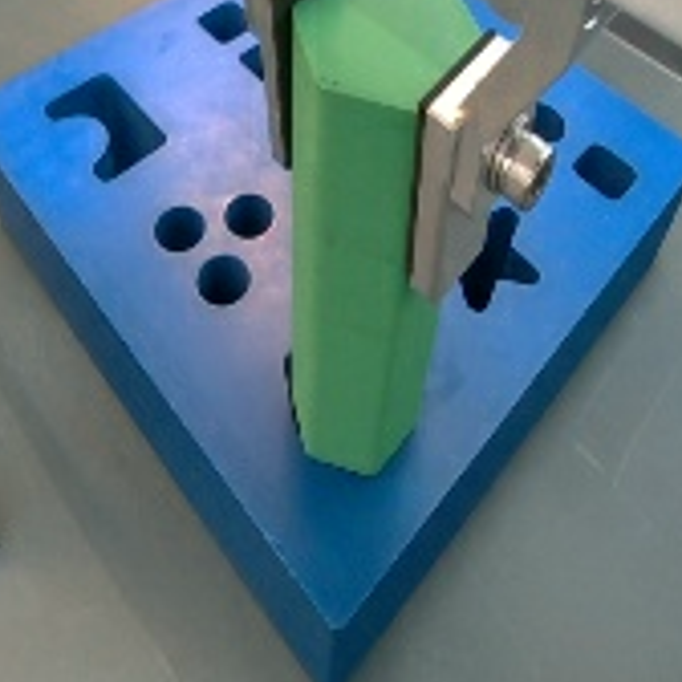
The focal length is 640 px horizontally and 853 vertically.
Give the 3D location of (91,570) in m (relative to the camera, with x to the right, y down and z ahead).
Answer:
(-0.089, 0.062, 0.227)

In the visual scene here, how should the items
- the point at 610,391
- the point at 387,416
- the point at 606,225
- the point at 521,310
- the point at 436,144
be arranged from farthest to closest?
the point at 610,391, the point at 606,225, the point at 521,310, the point at 387,416, the point at 436,144

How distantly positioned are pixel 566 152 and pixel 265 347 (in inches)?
5.95

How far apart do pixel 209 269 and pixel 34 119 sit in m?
0.10

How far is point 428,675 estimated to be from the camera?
21.7 cm

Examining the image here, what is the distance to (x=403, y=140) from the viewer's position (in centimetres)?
11.7

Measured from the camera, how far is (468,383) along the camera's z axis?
21.4 centimetres

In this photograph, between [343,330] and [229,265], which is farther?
[229,265]

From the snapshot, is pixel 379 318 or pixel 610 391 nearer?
pixel 379 318

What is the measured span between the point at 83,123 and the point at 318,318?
0.17 m

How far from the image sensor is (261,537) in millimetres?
187

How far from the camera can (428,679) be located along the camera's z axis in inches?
8.50

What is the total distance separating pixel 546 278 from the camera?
239 millimetres

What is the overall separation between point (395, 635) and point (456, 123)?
154 millimetres

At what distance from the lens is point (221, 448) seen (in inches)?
7.71

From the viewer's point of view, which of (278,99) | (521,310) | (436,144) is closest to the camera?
(436,144)

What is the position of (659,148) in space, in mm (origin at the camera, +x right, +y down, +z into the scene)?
(142, -65, 280)

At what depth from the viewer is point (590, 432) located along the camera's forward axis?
0.27 meters

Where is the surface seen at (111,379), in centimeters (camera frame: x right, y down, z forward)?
(-9.2, 1.2, 25.4)

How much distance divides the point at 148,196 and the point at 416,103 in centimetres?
16.0

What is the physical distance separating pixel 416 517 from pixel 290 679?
0.07 meters

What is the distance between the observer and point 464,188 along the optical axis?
0.12 m

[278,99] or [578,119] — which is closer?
[278,99]
